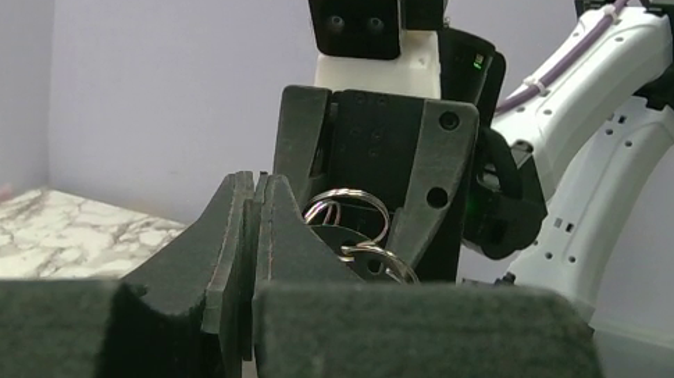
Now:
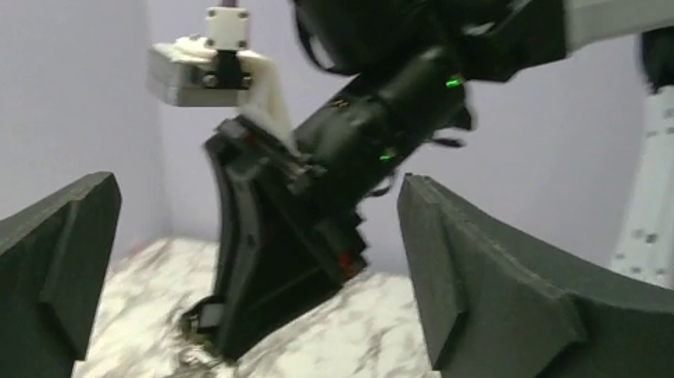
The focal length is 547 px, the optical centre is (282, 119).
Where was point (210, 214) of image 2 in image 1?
[97, 174]
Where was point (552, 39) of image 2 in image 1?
moved
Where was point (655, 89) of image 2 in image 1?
moved
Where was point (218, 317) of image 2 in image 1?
moved
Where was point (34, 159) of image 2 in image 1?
out of view
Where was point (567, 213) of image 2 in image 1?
hidden
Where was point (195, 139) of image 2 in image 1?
[88, 85]
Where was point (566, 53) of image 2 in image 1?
moved
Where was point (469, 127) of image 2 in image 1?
moved
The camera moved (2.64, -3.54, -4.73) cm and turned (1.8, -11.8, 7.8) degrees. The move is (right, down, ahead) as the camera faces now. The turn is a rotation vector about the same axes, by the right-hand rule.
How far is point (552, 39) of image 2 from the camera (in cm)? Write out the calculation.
Same point in image 1: it moved, so can't triangulate
Depth ≈ 30.7 cm
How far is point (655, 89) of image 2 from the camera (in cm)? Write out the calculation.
Same point in image 1: it moved, so can't triangulate
Depth ≈ 44.9 cm
